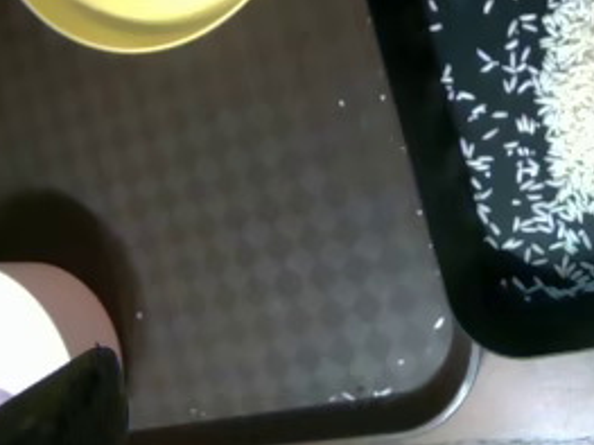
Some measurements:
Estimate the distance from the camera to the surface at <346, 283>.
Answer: 33.3 cm
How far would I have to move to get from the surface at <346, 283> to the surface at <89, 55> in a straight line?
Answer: 17.2 cm
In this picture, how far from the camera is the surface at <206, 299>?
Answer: 36.8 cm
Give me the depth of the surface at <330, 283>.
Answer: 33.6 cm
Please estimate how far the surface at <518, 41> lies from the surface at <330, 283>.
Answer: 13.5 cm
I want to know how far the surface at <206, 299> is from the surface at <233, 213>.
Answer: 4.6 cm
